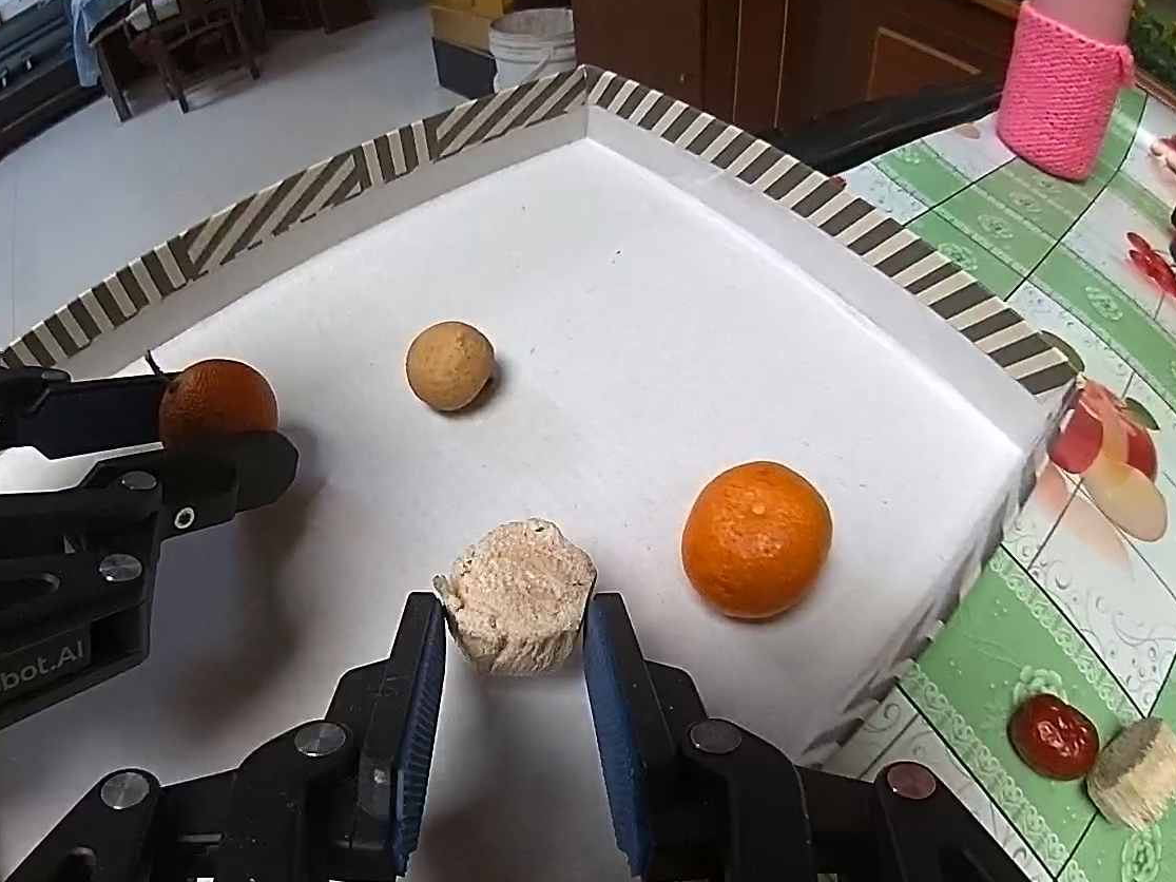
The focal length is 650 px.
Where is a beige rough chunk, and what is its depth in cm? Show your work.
Pixel: (519, 610)
Edges: (465, 656), (576, 545)
Apparent size = √((576 − 465)² + (656 − 545)²) = 157 px
Real size ≈ 3.0 cm
Distance = focal length × real size ÷ apparent size = 650 × 3.0 ÷ 157 = 12.4 cm
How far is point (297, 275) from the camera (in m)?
0.224
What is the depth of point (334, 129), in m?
2.035
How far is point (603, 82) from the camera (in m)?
0.238
